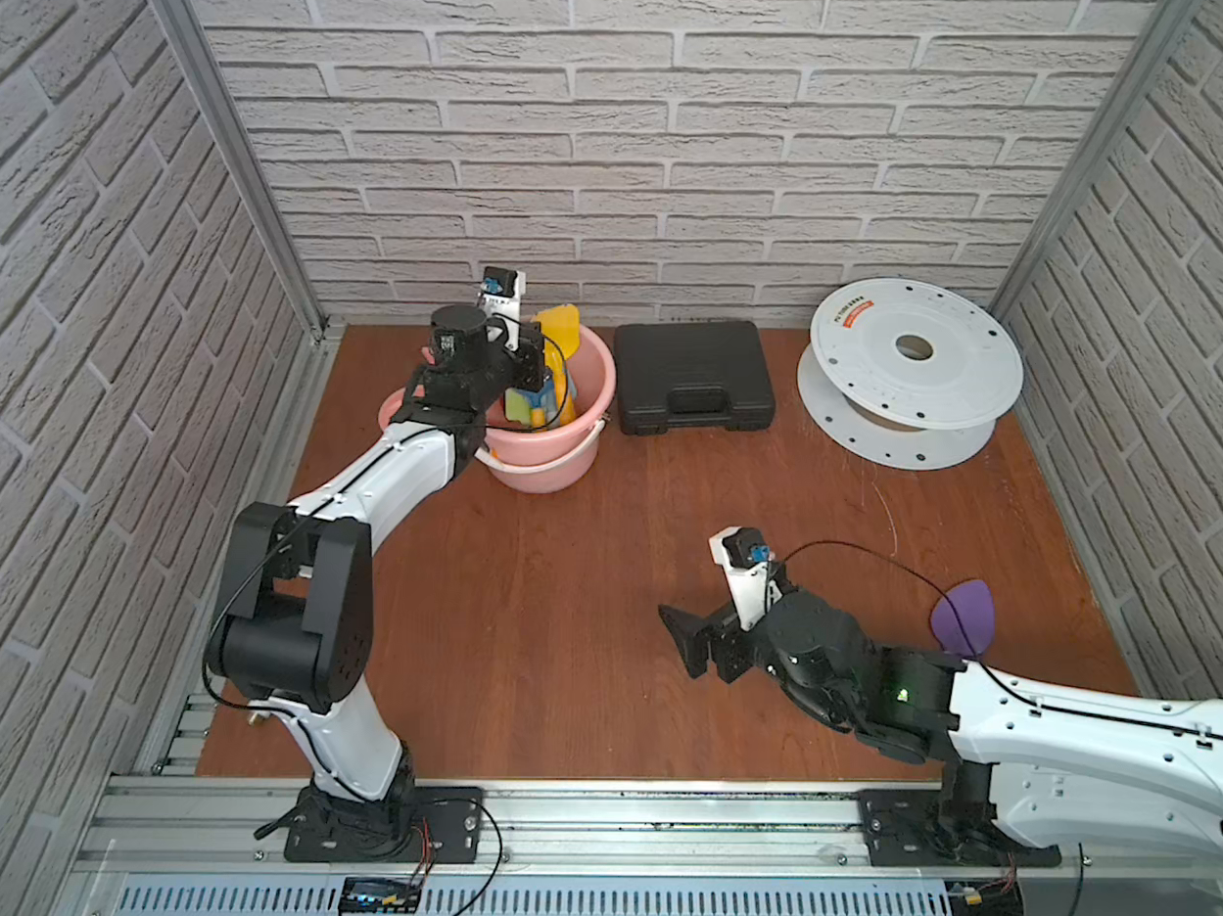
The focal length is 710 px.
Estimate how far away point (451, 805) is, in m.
0.76
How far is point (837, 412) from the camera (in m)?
1.11
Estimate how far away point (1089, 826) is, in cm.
56.8
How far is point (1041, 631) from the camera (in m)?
0.90
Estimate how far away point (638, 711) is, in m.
0.83
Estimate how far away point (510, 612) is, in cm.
90.8
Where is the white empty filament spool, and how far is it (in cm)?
(914, 375), 103.8 cm
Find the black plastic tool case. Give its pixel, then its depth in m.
(702, 372), 1.102 m
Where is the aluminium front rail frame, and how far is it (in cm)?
(890, 881), 72.8 cm
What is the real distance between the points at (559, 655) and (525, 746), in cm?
10.8
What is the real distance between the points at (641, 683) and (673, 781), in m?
0.11
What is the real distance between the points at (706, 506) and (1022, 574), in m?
0.43
